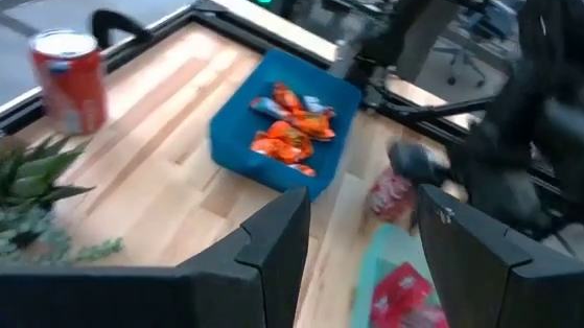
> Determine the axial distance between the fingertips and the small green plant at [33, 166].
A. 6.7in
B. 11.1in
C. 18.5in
A
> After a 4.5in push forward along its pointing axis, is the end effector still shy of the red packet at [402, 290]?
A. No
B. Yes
B
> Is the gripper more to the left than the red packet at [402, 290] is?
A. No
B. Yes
B
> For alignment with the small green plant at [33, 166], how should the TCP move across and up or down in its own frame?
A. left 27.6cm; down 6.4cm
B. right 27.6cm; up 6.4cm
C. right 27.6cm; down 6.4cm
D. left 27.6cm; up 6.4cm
A
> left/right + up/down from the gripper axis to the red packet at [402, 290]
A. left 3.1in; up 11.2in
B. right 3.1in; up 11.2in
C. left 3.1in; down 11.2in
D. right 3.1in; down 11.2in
D
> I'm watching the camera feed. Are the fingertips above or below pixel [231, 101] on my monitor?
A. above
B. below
B
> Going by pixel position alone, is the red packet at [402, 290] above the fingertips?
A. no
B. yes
A
